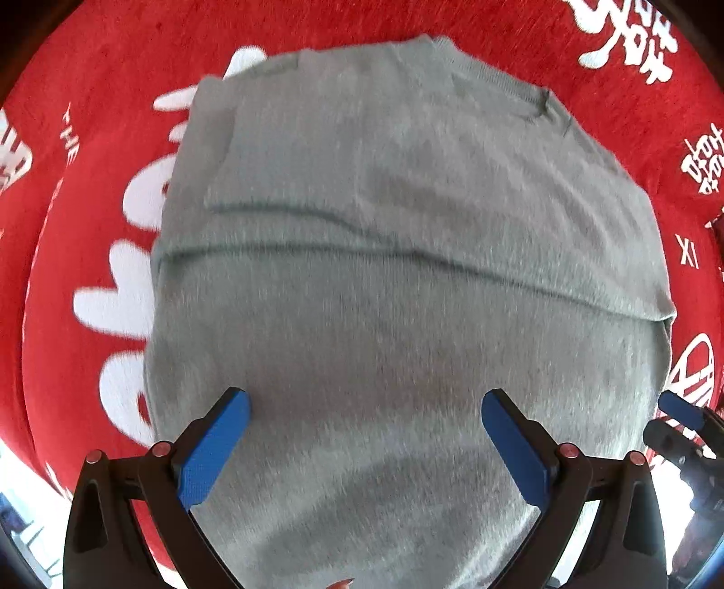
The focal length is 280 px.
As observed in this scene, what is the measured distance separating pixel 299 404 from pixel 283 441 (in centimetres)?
1.7

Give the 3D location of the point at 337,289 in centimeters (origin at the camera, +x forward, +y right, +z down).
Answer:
(11.5, -1.1, -0.7)

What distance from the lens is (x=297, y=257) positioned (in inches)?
4.51

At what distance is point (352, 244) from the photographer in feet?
0.377

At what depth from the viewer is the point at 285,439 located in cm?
9.9

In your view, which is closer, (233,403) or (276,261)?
(233,403)

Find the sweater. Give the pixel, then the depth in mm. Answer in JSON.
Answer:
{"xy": [407, 280], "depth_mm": 119}

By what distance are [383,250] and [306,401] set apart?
6.9cm

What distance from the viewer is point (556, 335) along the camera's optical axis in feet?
0.408

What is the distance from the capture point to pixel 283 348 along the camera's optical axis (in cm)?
10.8

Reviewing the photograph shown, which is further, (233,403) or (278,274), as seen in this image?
(278,274)

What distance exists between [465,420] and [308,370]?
0.072 m

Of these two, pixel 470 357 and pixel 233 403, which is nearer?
pixel 233 403

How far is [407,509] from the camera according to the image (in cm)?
9.8

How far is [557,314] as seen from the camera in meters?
0.126

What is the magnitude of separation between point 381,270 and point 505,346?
0.227 ft

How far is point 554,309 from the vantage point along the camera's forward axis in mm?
126

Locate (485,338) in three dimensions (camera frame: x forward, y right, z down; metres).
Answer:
(0.119, 0.056, 0.014)
